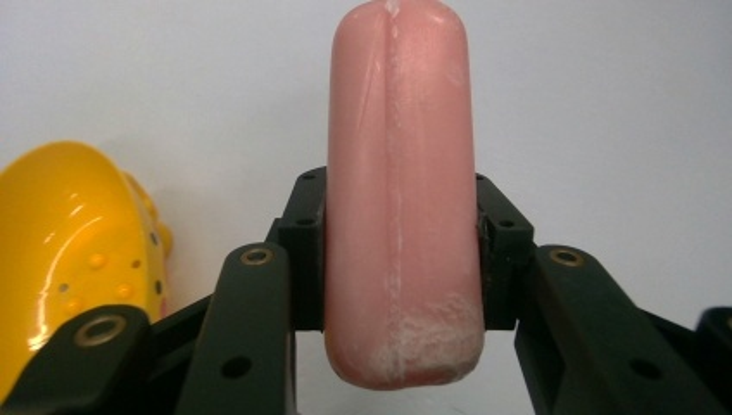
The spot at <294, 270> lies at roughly 0.081 m from the camera.
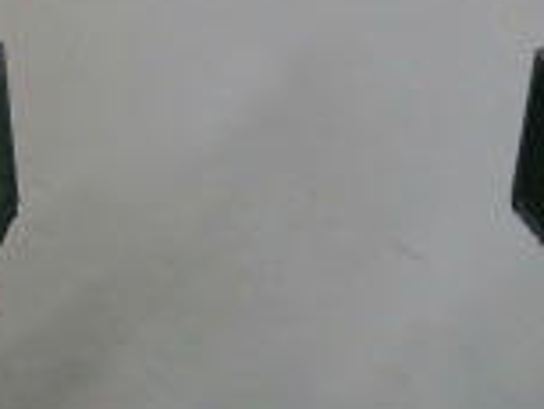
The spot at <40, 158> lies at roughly 0.155 m from the camera.
